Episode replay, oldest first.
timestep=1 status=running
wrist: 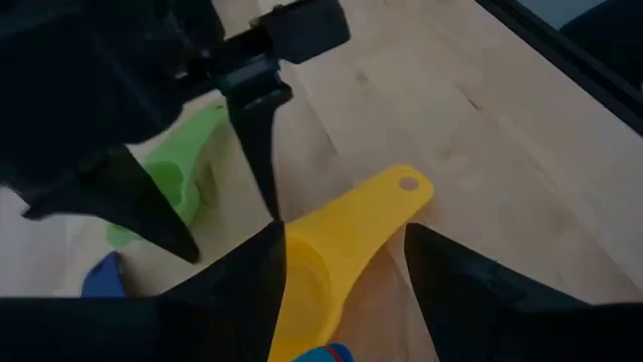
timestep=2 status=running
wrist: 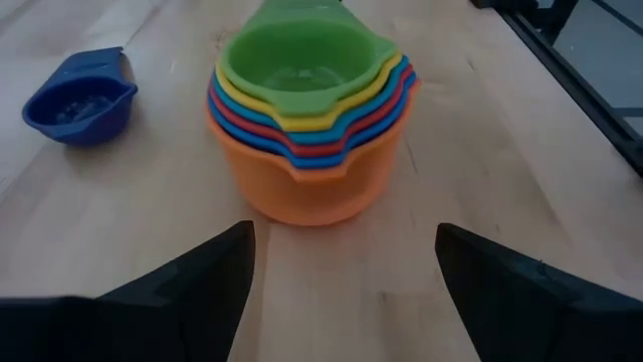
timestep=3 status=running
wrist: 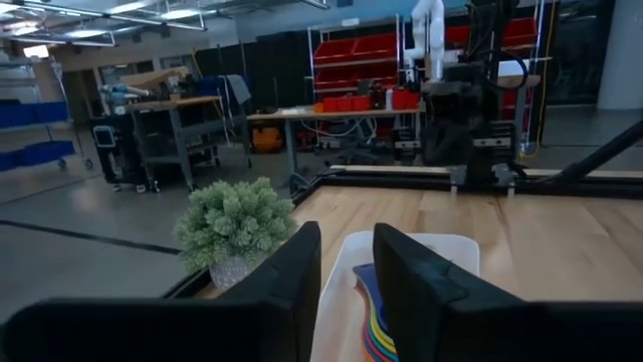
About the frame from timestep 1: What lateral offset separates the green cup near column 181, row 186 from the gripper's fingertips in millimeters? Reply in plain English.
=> It's 107 mm to the left.
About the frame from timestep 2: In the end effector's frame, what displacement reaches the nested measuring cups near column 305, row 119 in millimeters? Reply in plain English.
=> 16 mm to the left, 40 mm up and 5 mm forward to get there.
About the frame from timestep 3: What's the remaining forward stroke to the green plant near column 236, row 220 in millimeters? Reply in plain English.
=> Close to 226 mm.
